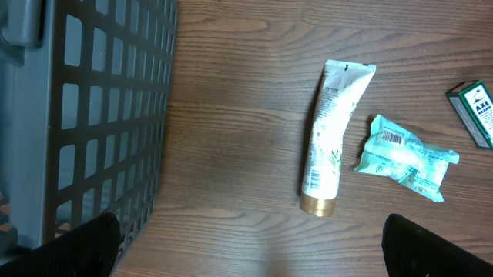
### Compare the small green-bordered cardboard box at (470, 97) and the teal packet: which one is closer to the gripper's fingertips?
teal packet

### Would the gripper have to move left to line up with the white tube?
no

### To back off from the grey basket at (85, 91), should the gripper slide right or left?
right

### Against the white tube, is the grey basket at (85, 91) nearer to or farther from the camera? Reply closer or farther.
closer

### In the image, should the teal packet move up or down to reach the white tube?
up

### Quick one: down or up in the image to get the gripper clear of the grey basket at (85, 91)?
down

